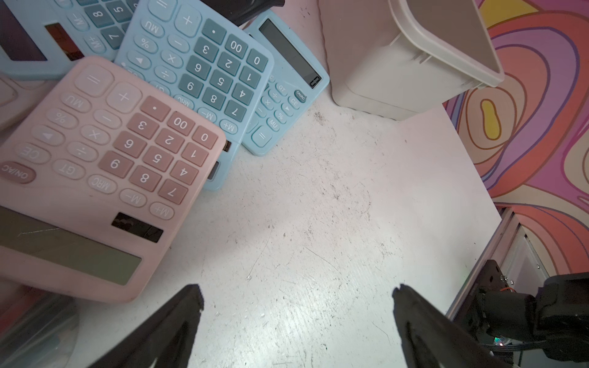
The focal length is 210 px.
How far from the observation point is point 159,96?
17.5cm

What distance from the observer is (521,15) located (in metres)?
0.410

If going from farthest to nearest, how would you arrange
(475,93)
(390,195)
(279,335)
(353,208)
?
(475,93)
(390,195)
(353,208)
(279,335)

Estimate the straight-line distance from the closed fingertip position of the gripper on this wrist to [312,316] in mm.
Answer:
157

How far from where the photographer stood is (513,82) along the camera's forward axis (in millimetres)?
448

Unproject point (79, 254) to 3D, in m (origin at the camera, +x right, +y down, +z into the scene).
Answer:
(-0.142, 0.046, 0.136)

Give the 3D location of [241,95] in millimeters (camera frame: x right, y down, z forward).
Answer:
(-52, -79, 202)

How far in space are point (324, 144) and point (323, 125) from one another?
0.096 feet

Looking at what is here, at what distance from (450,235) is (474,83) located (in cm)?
23.9

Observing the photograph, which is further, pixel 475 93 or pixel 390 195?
pixel 475 93

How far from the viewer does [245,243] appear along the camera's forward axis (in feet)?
0.700

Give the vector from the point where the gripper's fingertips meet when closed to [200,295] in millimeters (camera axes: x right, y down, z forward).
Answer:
(-83, 44, 85)

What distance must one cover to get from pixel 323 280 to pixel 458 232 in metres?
0.313

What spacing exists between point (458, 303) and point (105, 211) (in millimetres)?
471

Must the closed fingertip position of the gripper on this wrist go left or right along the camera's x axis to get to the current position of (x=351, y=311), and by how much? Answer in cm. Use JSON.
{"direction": "right", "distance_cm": 6.7}

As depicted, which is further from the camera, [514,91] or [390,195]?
[514,91]

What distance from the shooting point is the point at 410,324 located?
0.268ft

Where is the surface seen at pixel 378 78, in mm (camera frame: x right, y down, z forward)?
(109, -125, 268)

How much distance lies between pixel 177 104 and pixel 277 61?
0.466 ft

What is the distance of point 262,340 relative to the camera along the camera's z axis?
19.6cm

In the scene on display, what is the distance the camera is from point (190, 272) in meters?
0.186

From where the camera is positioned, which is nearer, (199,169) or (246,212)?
(199,169)

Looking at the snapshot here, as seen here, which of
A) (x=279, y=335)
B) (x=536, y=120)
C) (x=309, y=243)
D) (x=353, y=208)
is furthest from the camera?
(x=536, y=120)

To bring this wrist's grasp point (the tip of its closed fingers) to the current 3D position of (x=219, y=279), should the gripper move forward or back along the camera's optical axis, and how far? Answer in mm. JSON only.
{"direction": "forward", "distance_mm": 99}

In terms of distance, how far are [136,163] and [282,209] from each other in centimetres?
14.2

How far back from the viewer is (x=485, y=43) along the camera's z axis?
0.299 meters

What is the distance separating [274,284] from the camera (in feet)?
0.706
